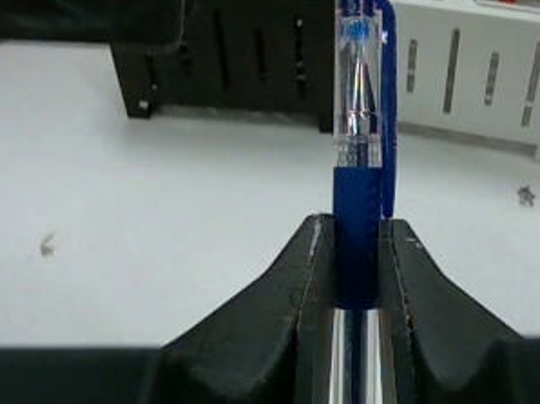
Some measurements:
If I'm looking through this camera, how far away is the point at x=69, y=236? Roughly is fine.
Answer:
About 54 cm.
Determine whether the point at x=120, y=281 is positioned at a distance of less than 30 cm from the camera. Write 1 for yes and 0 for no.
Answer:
0
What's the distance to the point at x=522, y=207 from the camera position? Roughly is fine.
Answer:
Roughly 52 cm.
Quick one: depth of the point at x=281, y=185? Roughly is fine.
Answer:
The depth is 56 cm.
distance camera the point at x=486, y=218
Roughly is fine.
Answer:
That's 52 cm.
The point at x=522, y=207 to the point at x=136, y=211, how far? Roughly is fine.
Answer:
Just about 29 cm.
